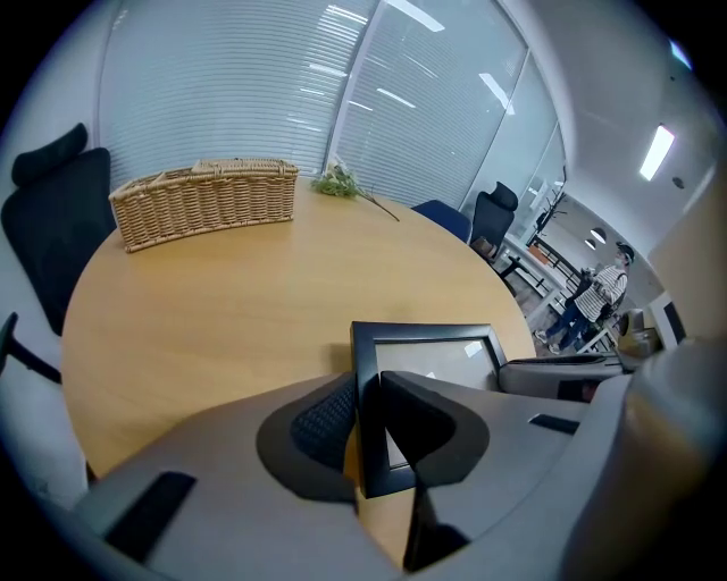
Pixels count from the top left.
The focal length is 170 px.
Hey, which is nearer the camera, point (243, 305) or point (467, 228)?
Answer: point (243, 305)
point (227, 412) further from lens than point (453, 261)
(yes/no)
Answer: no
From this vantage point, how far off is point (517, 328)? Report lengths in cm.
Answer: roughly 26cm
